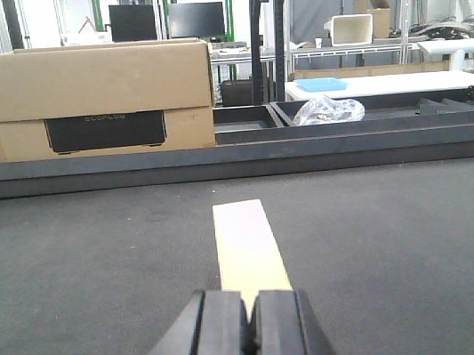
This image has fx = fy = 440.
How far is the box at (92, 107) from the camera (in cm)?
90.4
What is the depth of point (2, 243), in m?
0.752
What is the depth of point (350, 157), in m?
1.003
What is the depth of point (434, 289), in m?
0.560
